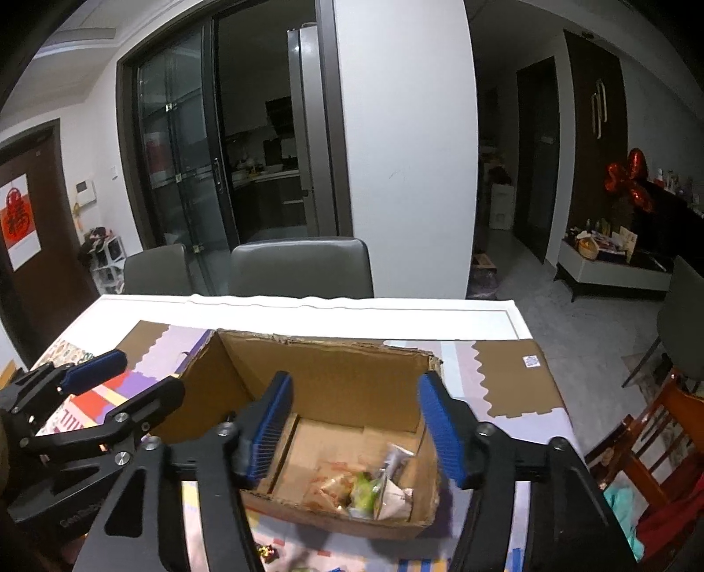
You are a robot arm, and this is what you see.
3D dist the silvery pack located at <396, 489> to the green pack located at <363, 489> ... 33mm.
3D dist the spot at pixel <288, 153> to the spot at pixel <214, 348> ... 3587mm.
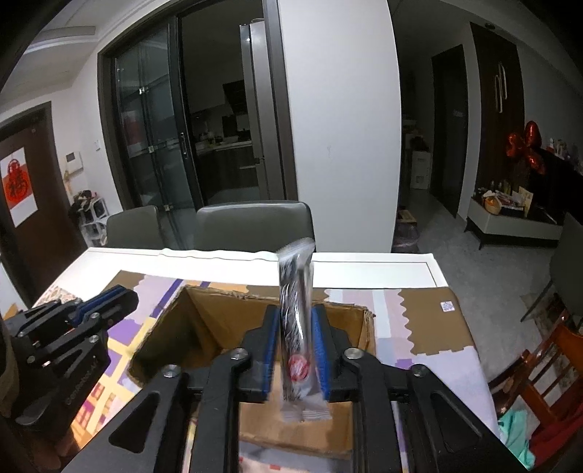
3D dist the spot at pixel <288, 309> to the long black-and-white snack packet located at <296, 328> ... 11mm.
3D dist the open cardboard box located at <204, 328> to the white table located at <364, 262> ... 381mm.
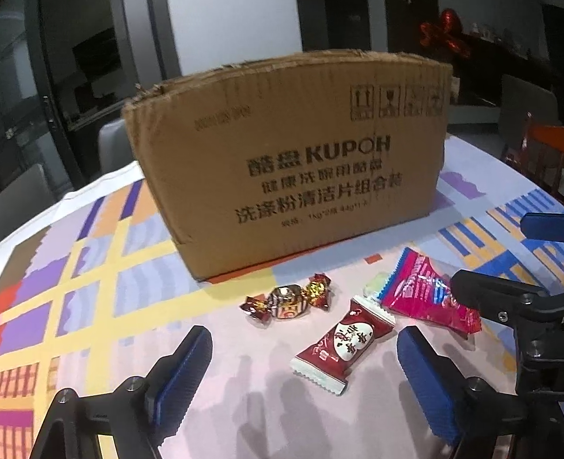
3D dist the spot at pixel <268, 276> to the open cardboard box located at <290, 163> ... 91mm.
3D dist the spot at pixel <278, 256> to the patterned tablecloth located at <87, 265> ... 246mm.
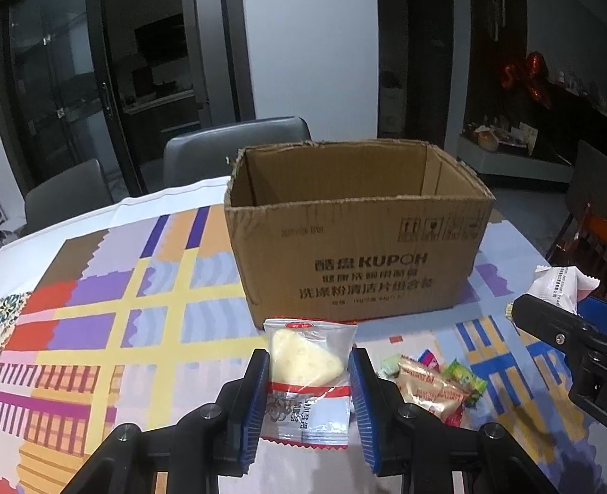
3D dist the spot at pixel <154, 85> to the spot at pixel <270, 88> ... 2692mm.
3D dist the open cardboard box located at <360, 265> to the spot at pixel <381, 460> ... 198mm.
